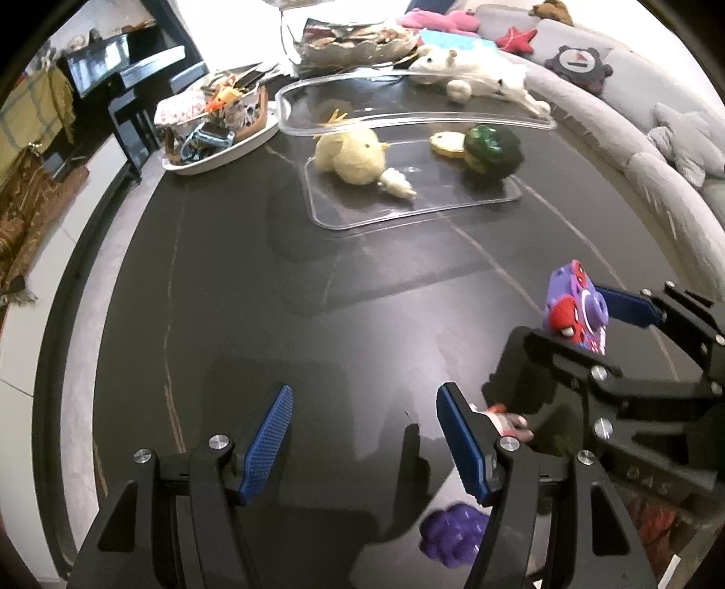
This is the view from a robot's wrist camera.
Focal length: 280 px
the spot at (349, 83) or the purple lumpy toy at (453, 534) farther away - the spot at (349, 83)
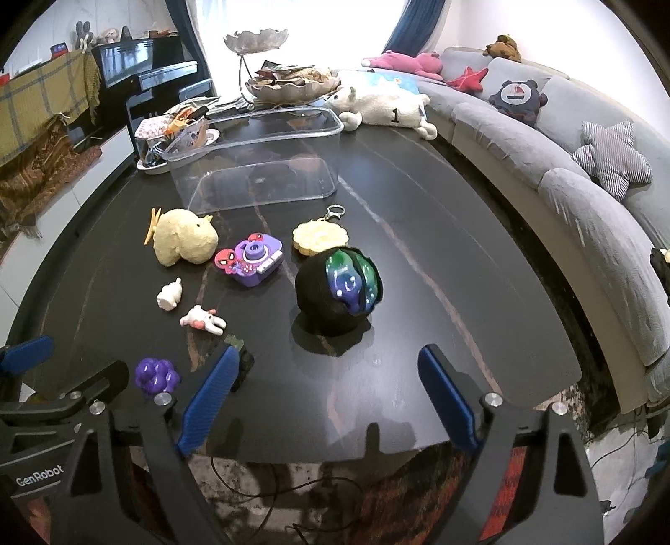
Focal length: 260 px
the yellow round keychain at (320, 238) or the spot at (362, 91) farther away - the spot at (362, 91)
